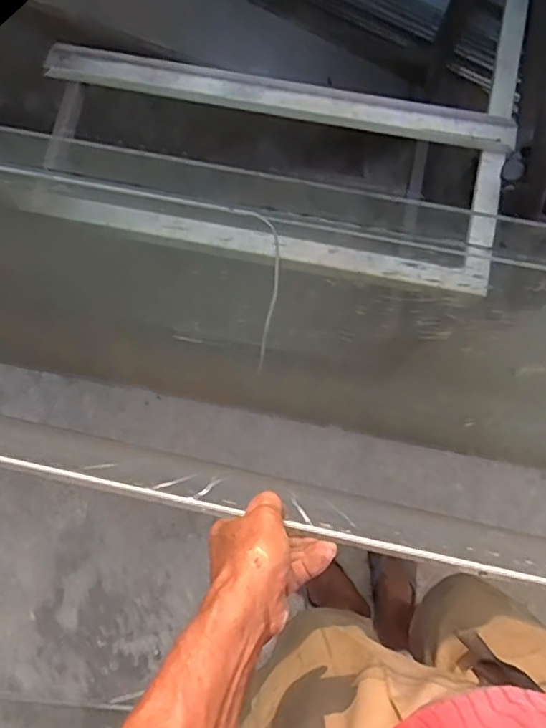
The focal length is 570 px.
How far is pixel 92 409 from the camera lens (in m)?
1.314

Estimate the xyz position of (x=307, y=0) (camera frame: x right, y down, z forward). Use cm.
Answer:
(9.0, -94.1, 147.6)

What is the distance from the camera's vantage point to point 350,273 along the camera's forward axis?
685 millimetres

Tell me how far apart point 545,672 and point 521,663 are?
2.4 cm

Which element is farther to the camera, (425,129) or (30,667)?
(30,667)

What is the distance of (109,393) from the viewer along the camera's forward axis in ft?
4.355

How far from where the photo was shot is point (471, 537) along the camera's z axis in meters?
0.934

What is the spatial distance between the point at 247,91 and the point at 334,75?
0.421 m

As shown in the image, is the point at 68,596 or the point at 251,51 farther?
the point at 68,596

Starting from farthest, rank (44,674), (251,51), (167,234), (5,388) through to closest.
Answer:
(5,388) > (44,674) > (251,51) > (167,234)

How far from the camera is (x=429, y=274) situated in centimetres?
65.2

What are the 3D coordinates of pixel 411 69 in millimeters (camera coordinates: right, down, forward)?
(362, -767, 1488)

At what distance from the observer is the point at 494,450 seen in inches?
52.98

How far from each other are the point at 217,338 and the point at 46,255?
35.9 cm

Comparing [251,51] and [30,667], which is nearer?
[251,51]

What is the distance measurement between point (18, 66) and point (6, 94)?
0.265ft

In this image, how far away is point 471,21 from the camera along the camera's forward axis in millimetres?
1306

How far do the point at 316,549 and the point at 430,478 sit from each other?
0.889m

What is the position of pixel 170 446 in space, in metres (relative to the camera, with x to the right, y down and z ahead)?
(-0.231, 0.187, 1.290)

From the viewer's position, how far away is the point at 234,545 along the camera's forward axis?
0.413 metres

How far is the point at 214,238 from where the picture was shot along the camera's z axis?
2.218 ft

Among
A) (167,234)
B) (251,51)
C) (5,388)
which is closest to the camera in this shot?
(167,234)

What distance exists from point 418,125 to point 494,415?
800 mm
